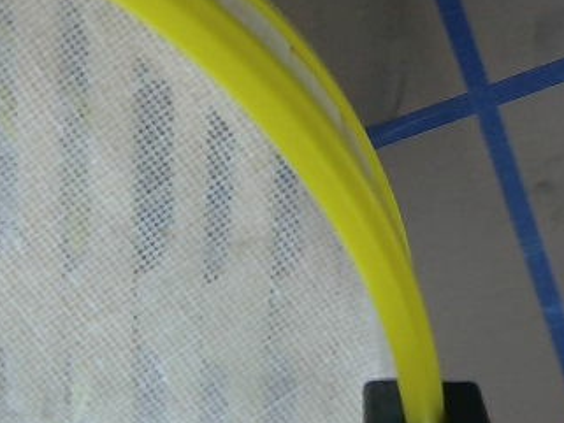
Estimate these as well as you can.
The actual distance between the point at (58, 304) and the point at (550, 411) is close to 28 centimeters.
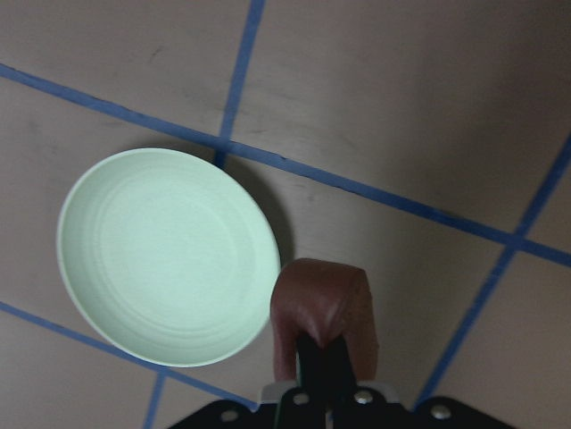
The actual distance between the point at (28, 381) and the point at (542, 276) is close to 52 centimeters.
